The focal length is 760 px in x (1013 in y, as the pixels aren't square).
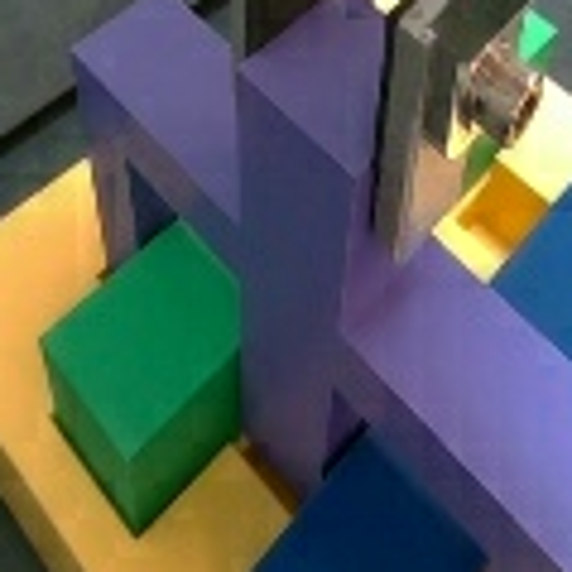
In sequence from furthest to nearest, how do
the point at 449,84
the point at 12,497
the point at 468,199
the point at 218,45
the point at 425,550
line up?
the point at 468,199
the point at 12,497
the point at 218,45
the point at 425,550
the point at 449,84

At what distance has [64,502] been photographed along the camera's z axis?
201 millimetres

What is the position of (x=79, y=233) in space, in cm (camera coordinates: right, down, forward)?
(-6.8, -1.3, 24.8)

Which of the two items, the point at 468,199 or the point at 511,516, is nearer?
the point at 511,516

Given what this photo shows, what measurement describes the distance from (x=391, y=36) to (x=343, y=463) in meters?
0.088

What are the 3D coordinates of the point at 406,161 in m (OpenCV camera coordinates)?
(0.020, -0.015, 0.122)

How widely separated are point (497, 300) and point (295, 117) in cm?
5.5

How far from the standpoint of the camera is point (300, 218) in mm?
146

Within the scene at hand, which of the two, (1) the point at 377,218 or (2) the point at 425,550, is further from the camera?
(2) the point at 425,550

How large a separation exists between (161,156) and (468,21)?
0.091 meters

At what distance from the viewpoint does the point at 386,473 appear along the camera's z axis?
181 millimetres

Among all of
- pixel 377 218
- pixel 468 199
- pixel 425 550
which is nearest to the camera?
pixel 377 218

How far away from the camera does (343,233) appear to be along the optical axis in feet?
0.451

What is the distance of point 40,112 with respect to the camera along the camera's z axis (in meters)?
0.353

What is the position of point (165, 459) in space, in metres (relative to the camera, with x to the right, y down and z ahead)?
(-0.031, 0.033, 0.192)

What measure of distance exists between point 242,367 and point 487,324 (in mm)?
68

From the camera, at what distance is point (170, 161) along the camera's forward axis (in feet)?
0.590

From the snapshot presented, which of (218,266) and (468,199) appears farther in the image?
(468,199)

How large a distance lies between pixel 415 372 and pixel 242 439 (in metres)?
0.082

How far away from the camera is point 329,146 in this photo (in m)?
0.132

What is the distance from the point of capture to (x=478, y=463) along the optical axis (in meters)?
0.141

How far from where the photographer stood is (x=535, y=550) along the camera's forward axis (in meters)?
0.136

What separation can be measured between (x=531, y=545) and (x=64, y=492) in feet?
0.404
